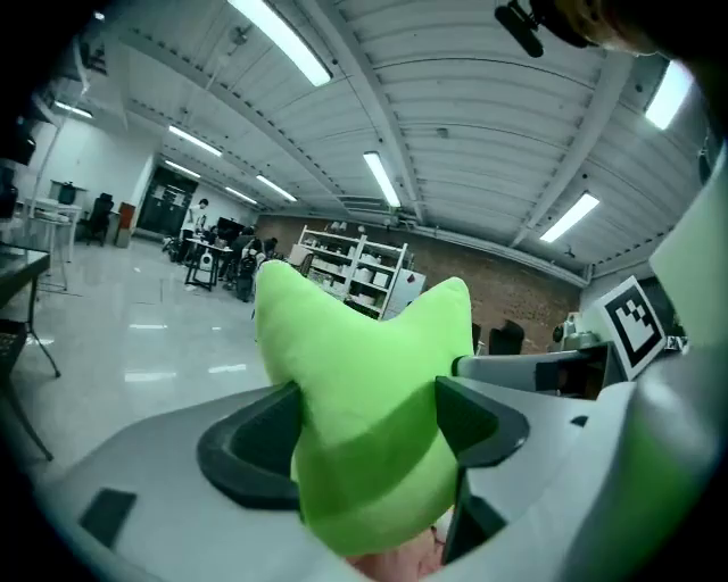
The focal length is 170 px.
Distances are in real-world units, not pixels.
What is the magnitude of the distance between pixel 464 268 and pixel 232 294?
14.612 ft

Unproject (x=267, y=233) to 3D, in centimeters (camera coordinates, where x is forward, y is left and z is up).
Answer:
(563.3, 366.7, 226.7)

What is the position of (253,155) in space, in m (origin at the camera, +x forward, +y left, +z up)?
(2.702, 2.481, 3.047)

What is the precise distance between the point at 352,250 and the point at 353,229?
956 millimetres

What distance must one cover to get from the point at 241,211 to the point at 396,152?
6.284m

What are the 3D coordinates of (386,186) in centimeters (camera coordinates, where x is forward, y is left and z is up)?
(233.1, -28.6, 163.0)

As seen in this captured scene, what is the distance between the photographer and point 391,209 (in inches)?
129.73

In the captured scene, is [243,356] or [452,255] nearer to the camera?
[243,356]

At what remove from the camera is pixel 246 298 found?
102.05 inches

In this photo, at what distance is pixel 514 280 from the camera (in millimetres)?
2782

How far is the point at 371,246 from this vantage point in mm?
3553

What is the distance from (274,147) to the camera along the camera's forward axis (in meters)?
2.375

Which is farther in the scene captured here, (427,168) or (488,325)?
(488,325)

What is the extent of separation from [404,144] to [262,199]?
17.411 feet

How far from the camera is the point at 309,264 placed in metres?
1.809

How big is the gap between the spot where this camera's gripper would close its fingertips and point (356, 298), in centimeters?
341.8

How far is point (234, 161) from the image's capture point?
2834mm

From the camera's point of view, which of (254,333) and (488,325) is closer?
(254,333)

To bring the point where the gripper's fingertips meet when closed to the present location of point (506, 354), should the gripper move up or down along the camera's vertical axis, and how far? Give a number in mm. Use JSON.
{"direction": "down", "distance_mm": 498}

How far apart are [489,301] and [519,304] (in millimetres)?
614

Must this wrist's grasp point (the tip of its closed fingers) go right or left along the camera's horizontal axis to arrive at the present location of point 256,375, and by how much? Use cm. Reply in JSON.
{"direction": "left", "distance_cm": 88.3}

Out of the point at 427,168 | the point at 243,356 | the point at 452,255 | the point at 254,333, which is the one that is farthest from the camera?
the point at 452,255

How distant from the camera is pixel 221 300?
2156 millimetres

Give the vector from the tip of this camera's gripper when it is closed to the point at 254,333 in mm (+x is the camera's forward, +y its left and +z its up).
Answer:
(1641, 1312, -397)

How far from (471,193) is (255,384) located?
3484mm

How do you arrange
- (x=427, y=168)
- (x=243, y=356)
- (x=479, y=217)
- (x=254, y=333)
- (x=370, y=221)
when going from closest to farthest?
(x=243, y=356), (x=254, y=333), (x=427, y=168), (x=479, y=217), (x=370, y=221)

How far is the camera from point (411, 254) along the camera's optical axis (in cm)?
360.7
